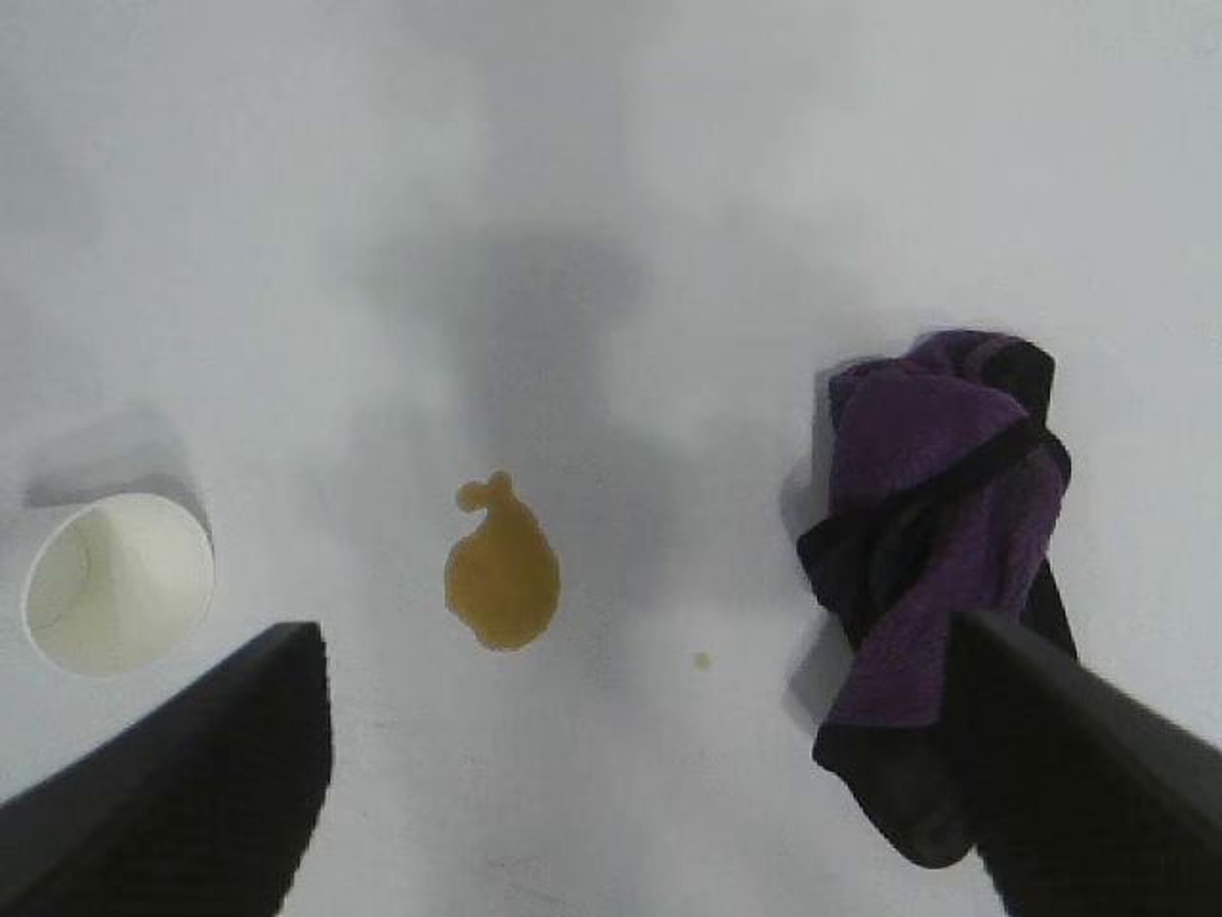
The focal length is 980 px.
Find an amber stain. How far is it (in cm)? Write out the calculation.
Position in the image: (503, 572)
Endpoints: (502, 472), (502, 648)
Size in the image = 648 - 472 = 176 px
Real size: about 5.8 cm
Distance from the camera = focal length * real size / size in the image = 980 * 5.8 / 176 = 32.3 cm
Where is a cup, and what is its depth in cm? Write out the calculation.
Position in the image: (107, 577)
Endpoints: (106, 497), (106, 675)
Size in the image = 675 - 497 = 178 px
Real size: about 6.8 cm
Distance from the camera = focal length * real size / size in the image = 980 * 6.8 / 178 = 37.4 cm
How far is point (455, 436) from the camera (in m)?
0.338
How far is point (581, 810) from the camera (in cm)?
30.9
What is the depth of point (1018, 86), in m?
0.283
